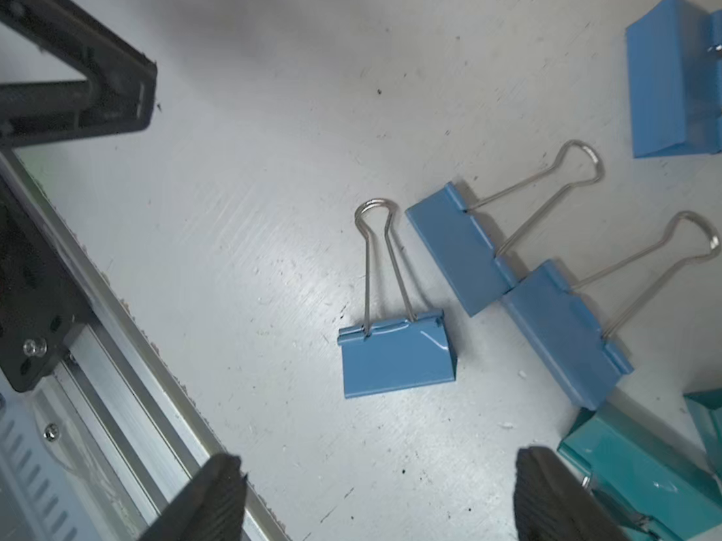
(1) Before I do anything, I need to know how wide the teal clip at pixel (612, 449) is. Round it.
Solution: About 3 centimetres, judging by the image.
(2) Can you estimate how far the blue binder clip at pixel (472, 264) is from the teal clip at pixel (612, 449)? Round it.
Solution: Around 8 centimetres.
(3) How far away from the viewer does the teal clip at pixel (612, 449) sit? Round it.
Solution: Maybe 16 centimetres.
